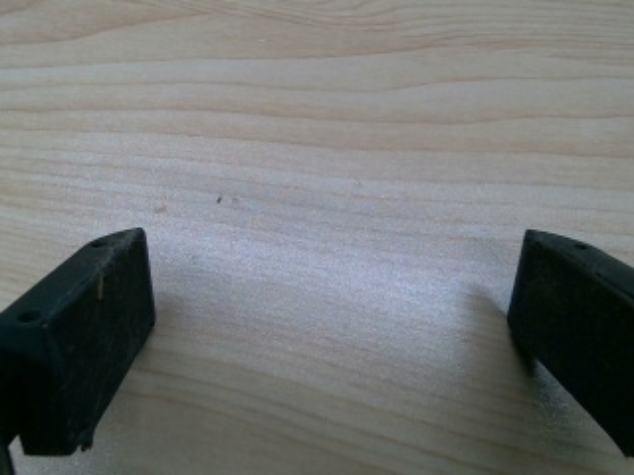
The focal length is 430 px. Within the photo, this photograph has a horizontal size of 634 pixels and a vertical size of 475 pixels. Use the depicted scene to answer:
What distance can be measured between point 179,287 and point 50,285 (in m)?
0.04

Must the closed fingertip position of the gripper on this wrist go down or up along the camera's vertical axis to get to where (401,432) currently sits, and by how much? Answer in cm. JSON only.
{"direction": "down", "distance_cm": 3.4}

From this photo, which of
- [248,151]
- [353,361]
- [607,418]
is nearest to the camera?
[607,418]

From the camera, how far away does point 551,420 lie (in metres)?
0.09

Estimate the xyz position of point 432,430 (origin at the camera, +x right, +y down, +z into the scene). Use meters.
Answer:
(0.024, 0.040, 0.090)

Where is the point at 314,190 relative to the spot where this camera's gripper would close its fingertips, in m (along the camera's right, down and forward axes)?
(-0.004, -0.019, 0.002)

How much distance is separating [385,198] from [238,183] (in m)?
0.04

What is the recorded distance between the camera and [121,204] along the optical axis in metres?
0.11

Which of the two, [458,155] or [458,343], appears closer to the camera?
[458,343]

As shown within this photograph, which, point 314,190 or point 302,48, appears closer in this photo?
point 314,190

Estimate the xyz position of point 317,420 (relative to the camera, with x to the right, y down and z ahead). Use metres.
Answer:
(0.000, 0.038, 0.090)

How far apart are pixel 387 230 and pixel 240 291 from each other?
0.04m

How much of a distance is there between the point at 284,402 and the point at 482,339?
0.153 feet

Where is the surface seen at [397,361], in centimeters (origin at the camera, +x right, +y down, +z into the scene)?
(1.8, 2.7, 9.6)

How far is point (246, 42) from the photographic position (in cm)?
14.0

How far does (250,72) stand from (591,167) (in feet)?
0.34

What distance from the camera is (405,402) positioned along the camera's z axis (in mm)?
92

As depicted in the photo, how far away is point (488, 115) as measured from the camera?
12.9 cm

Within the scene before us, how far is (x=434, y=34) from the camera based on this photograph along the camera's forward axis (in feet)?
0.47

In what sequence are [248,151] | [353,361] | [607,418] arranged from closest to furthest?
[607,418] < [353,361] < [248,151]

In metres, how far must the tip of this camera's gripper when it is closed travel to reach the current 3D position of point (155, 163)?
0.06

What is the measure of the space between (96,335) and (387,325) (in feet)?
0.20

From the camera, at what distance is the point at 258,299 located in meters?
0.10

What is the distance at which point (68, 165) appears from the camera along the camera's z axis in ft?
0.38

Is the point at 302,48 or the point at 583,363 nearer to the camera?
the point at 583,363

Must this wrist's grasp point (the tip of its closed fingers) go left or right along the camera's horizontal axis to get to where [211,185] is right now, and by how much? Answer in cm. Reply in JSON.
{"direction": "left", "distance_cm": 3.1}

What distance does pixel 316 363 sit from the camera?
0.312 ft
